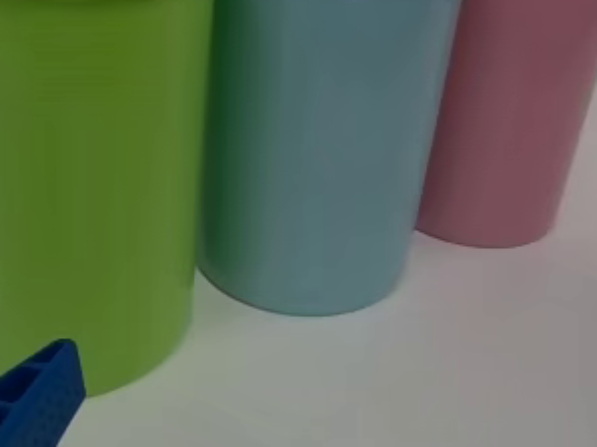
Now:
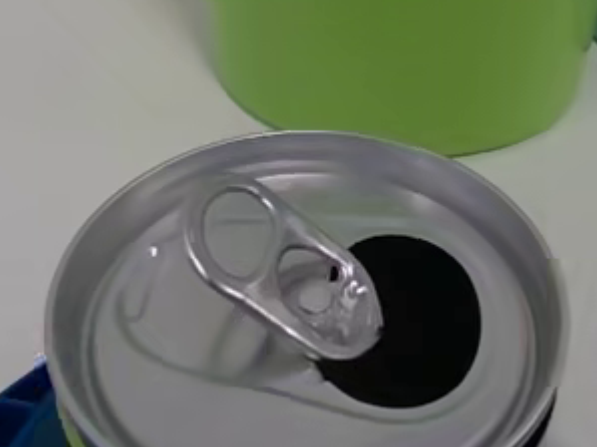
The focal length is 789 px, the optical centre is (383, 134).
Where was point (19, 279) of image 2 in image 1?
out of view
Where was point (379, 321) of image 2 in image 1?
out of view
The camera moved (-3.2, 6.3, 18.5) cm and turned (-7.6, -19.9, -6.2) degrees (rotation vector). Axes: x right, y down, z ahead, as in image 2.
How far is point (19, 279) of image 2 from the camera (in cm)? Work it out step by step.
In image 1: out of view, so can't triangulate
Estimated depth ≈ 21.3 cm
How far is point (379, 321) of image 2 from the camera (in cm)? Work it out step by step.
In image 1: out of view, so can't triangulate
Estimated depth ≈ 8.1 cm
